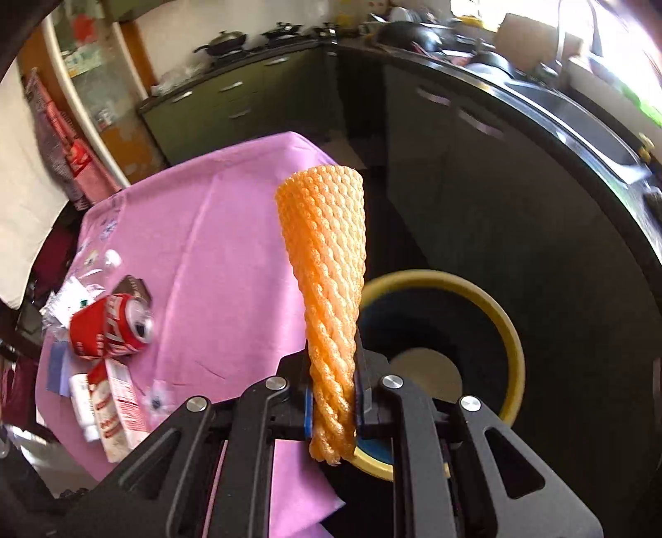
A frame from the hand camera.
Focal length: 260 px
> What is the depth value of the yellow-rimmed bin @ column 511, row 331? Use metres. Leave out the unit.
0.230
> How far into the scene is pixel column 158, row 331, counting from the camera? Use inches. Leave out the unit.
9.7
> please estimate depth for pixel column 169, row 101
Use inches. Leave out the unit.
44.4
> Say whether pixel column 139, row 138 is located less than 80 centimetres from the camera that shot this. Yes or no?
no
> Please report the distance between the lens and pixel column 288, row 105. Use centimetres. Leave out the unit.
143.3
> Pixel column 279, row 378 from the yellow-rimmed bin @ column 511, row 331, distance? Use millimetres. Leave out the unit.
271
